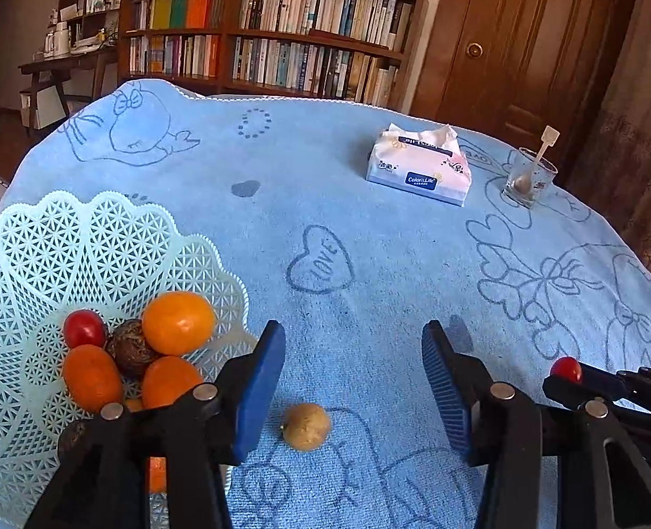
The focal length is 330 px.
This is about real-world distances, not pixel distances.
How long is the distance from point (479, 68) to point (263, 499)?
153.7 centimetres

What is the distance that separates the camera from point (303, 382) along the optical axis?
19.8 centimetres

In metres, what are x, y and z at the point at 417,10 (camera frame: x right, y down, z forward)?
(0.315, -0.915, 0.900)

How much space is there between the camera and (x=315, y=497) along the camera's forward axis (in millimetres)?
145

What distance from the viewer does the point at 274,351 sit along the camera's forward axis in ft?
0.358

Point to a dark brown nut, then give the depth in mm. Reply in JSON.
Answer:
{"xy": [129, 348], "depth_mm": 162}

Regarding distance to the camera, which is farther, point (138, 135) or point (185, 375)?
point (138, 135)

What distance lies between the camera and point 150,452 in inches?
2.66

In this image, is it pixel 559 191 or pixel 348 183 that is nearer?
pixel 348 183

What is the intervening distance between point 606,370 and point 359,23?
1.335 meters

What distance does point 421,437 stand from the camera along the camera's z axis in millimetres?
180

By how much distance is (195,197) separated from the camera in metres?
0.309

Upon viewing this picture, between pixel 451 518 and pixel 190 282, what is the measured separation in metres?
0.214

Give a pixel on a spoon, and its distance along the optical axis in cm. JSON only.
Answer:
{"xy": [528, 177], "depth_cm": 40.9}

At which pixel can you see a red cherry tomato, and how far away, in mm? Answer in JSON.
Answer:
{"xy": [84, 328], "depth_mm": 153}

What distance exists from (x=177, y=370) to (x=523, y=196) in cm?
49.8

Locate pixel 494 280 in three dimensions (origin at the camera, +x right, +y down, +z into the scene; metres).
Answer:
(0.167, 0.017, 0.299)

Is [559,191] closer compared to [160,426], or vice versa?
[160,426]

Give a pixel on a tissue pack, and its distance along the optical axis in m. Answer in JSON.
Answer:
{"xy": [419, 171], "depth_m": 0.366}

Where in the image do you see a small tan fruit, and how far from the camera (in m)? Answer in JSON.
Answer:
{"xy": [306, 426], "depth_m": 0.157}

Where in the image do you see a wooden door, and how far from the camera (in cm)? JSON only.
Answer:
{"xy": [531, 13], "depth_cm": 86.9}

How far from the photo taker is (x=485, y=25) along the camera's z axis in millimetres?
995

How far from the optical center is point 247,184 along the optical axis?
0.340 metres
